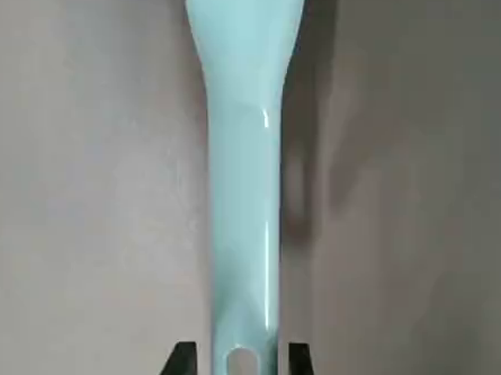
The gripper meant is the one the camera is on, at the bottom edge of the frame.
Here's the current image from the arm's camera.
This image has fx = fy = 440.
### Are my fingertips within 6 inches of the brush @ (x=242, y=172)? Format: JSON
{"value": true}

